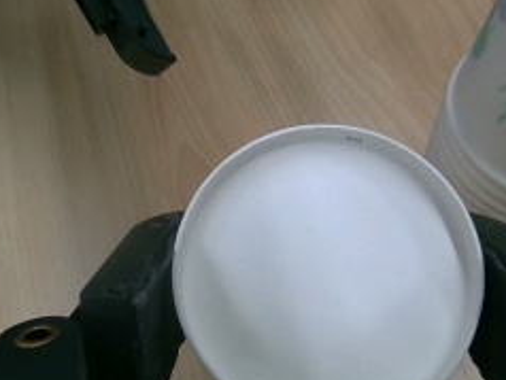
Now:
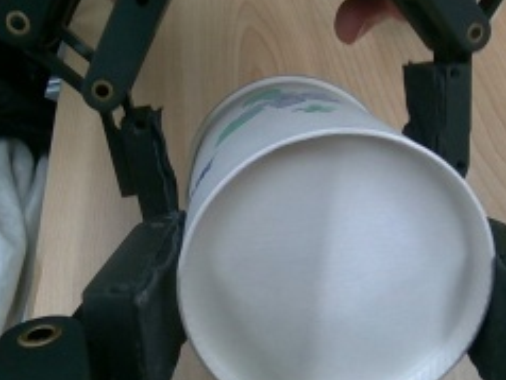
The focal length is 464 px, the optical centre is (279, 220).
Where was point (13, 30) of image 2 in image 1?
moved
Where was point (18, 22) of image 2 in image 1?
moved
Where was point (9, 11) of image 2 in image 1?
moved
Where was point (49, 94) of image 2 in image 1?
out of view
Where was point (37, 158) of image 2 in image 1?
out of view
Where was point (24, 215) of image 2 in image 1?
out of view
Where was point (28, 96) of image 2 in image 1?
out of view
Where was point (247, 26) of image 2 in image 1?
out of view
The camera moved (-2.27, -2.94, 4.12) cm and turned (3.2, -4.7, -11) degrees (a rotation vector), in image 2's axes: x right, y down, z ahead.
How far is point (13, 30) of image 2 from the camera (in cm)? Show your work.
In image 1: it moved, so can't triangulate
Depth by eye ≈ 10.8 cm
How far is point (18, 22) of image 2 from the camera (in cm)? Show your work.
In image 1: it moved, so can't triangulate
Depth by eye ≈ 10.9 cm
